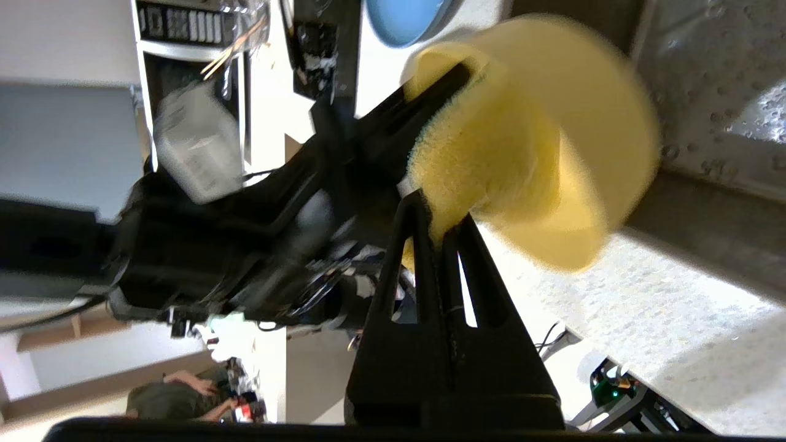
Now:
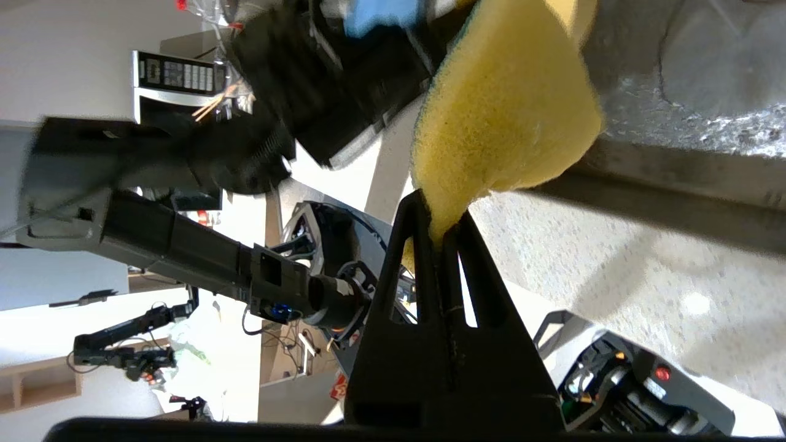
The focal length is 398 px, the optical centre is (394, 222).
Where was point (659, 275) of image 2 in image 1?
out of view
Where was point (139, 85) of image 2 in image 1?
[141, 38]
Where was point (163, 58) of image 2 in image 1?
[165, 6]
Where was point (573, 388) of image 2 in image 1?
[611, 373]
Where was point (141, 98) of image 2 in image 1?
[145, 54]
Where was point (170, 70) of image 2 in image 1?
[173, 19]
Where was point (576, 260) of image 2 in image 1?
[665, 329]
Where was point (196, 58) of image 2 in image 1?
[201, 4]
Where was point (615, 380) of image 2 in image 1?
hidden
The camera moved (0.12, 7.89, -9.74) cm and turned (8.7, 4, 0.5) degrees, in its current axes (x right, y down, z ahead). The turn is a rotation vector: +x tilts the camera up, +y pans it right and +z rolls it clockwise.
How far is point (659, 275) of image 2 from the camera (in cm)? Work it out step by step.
In image 1: out of view, so can't triangulate
Estimated depth ~ 31.4 cm
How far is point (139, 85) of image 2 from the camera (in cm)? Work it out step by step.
In image 1: (141, 38)
Lens distortion: small
Corrected for the turn = (141, 38) rotated by (-8.7, -4, -0.5) degrees = (115, 103)
Shift in x = 115 - 139 = -24 px
Pixels from centre = 115 - 394 = -279 px
Depth = (focal length * move right - pixels from centre * move ahead) / shift = (398 * 0.12 - (-279) * (-9.74)) / (-24) = (47.76 - 2717.46) / (-24) = -2669.7 / (-24) = 111.2 cm
